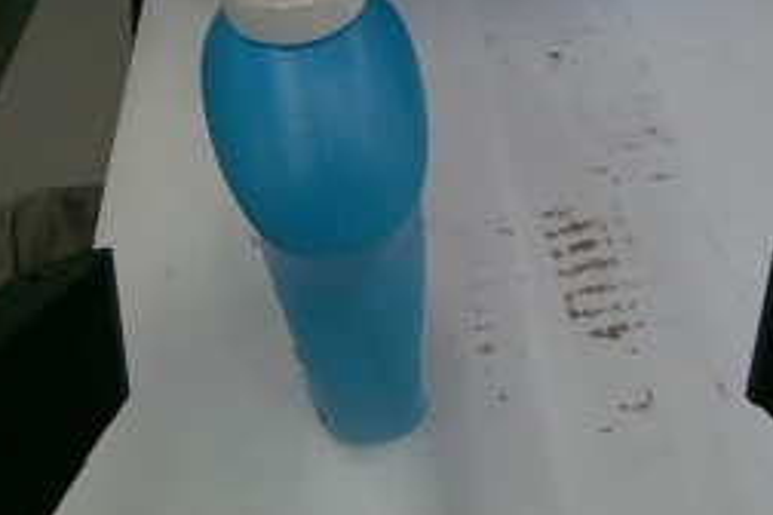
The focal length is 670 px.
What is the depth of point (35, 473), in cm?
7.1
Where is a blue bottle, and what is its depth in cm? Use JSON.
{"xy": [329, 194], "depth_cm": 14.5}
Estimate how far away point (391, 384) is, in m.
0.223
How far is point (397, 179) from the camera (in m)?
0.150
